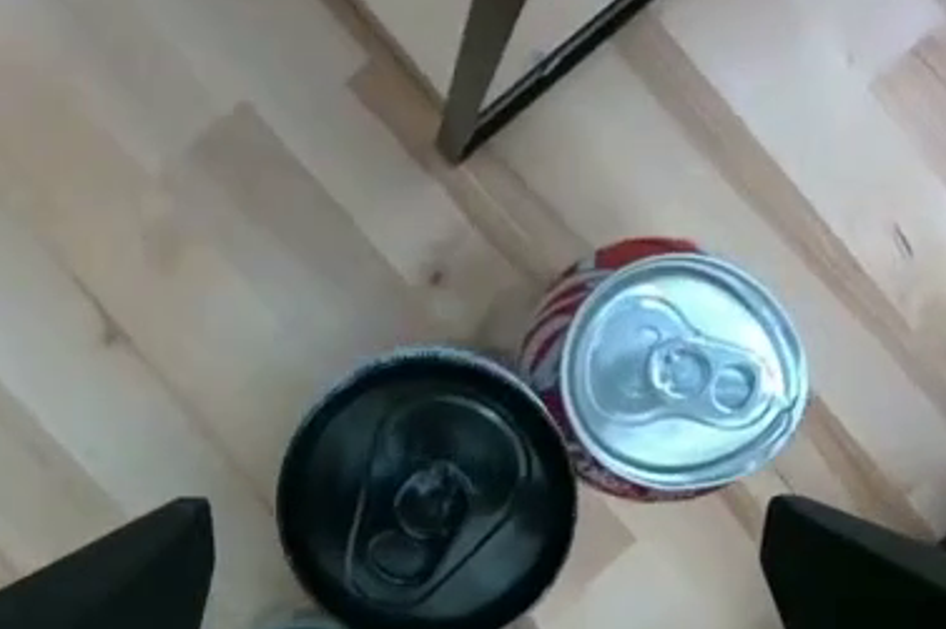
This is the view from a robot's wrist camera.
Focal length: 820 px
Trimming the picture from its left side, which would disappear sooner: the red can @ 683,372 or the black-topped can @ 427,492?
The black-topped can

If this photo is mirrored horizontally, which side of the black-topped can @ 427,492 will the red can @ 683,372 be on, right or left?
Left

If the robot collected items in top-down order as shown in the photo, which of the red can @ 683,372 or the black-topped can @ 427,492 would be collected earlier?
The red can

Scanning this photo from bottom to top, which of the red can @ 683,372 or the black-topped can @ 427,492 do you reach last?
The red can

